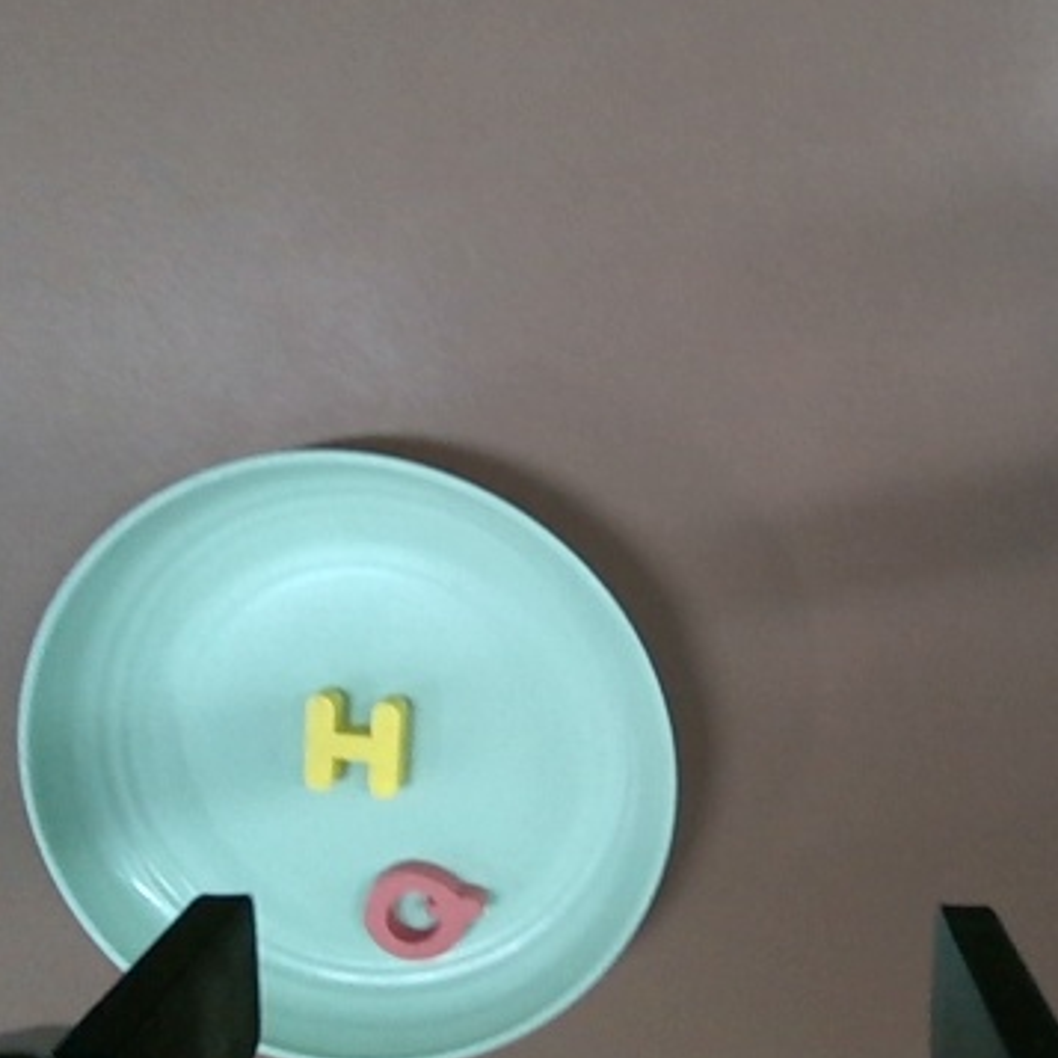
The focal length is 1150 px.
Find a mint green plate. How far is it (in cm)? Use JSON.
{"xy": [283, 576], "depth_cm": 35.3}
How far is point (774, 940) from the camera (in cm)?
38.1
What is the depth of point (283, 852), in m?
0.374
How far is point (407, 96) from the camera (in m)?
0.329
